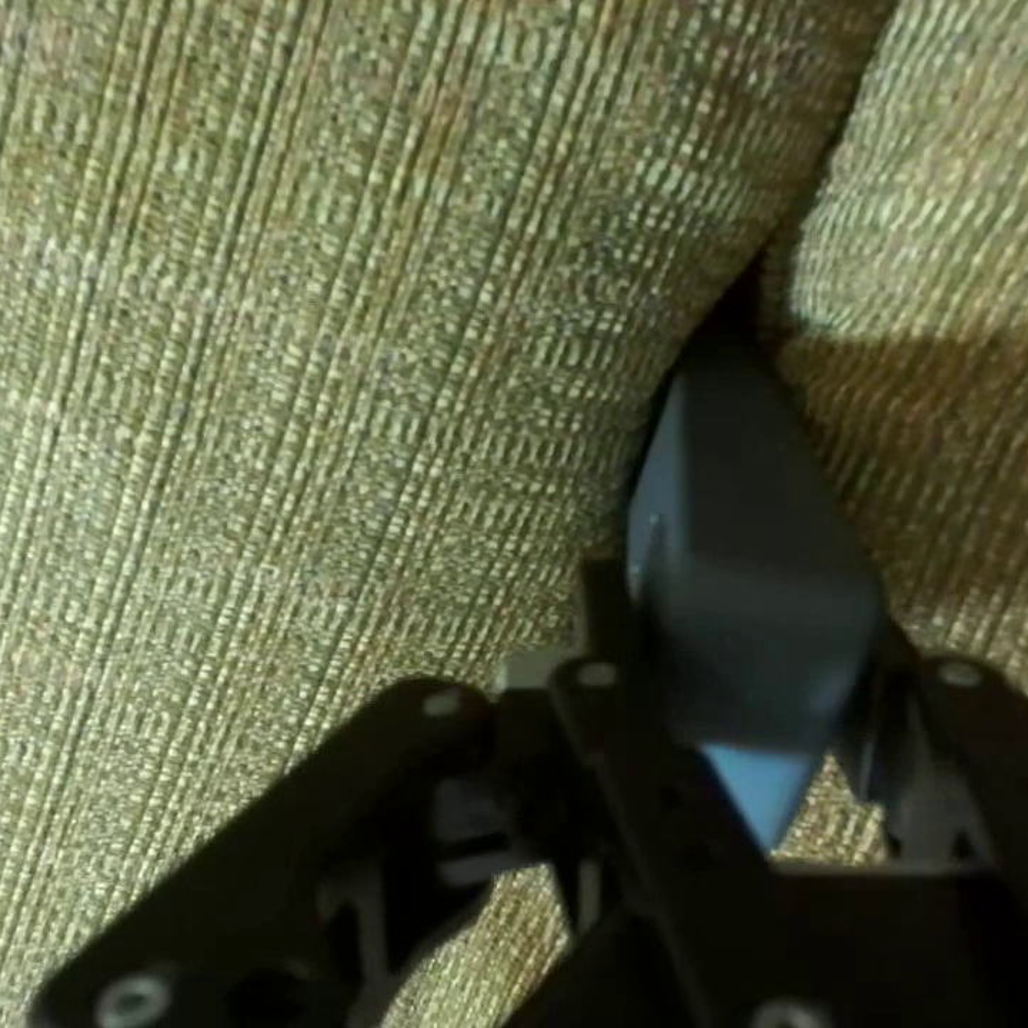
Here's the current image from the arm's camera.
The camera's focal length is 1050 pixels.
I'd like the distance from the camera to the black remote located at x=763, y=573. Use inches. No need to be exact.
5 inches
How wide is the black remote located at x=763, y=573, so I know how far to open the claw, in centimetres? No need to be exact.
3 centimetres
